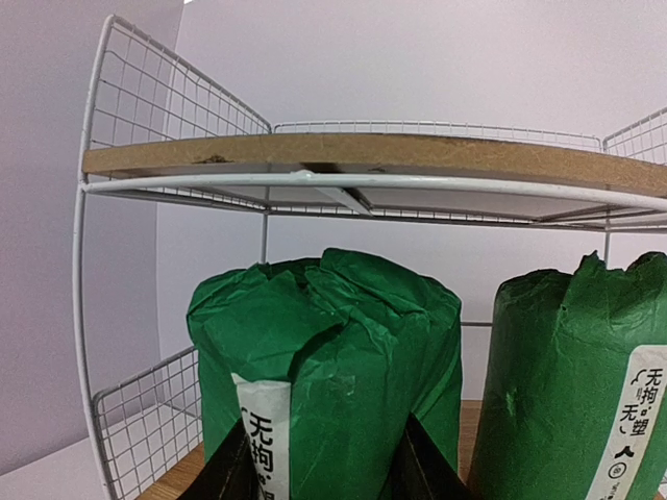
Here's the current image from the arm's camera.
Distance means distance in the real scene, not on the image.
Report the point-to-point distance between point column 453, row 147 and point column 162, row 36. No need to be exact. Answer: 80 cm
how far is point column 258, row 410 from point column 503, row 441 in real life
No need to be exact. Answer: 11 cm
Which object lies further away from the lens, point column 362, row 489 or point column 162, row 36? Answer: point column 162, row 36
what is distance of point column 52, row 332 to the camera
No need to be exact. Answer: 47 cm
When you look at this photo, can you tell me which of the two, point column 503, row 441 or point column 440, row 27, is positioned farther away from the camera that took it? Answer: point column 440, row 27
